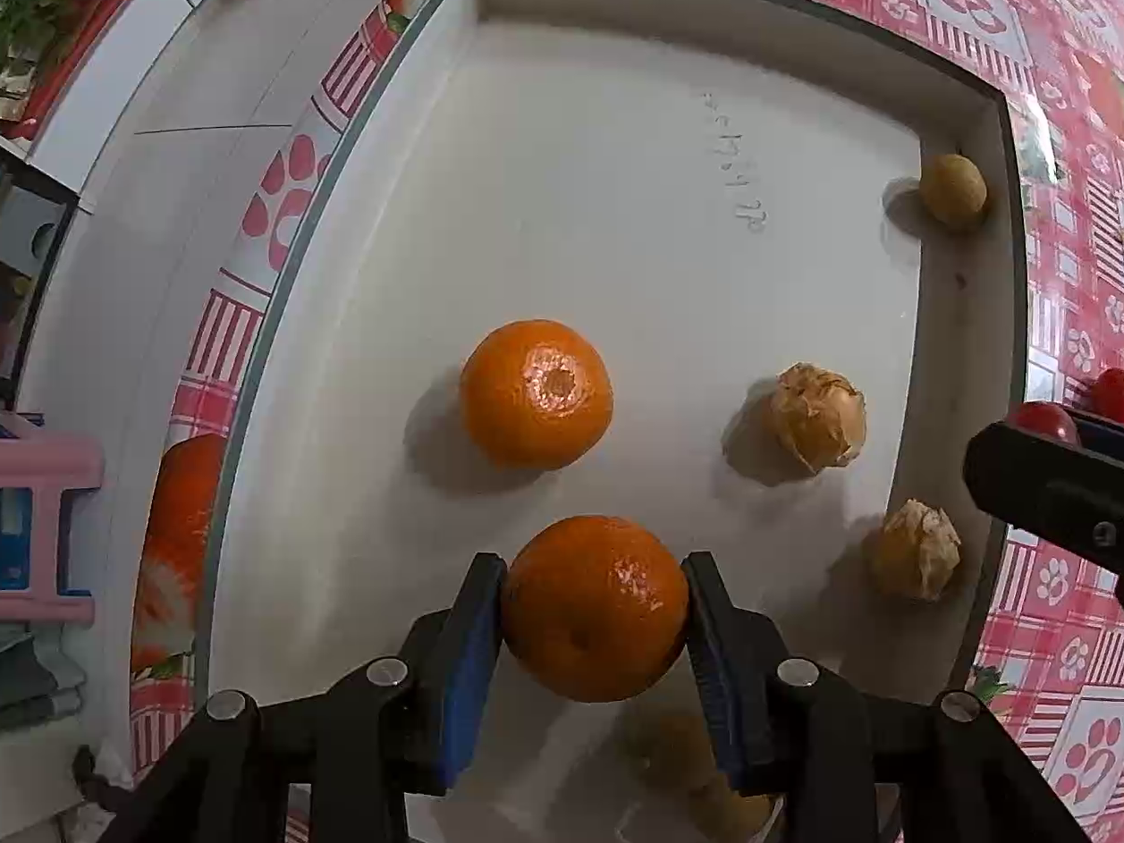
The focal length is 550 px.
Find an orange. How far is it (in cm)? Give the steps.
Pixel: (595, 595)
Endpoints: (530, 541), (662, 674)
Apparent span = √((662 - 530)² + (674 - 541)²) = 187 px
Real span ≈ 3.7 cm
Depth = focal length · real span / apparent span = 550 · 3.7 / 187 = 10.9 cm
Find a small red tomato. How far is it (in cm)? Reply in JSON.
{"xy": [1043, 417], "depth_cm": 9.0}
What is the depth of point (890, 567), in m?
0.136
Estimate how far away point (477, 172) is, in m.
0.167
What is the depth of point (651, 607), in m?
0.100
